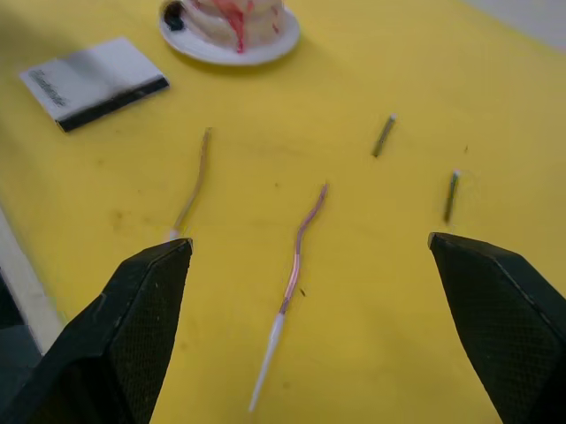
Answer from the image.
From this vantage point, how far off is the surface at column 226, row 124? Tell me briefly.
Answer: 9.9 inches or so.
From this vantage point, how far off is the candles @ column 197, row 186? Tell me briefly.
Answer: 8.5 inches or so.
From this vantage point, how far off is the surface at column 170, row 112? Tell me briefly.
Answer: 9.8 inches or so.
From this vantage point, how far off is the surface at column 135, row 147? Tell me briefly.
Answer: 9.0 inches or so.
From this vantage point, how far off is the surface at column 259, row 183? Tell me briefly.
Answer: 8.9 inches or so.
From this vantage point, how far off is the surface at column 492, row 293? Tell me briefly.
Answer: 2.9 inches or so.
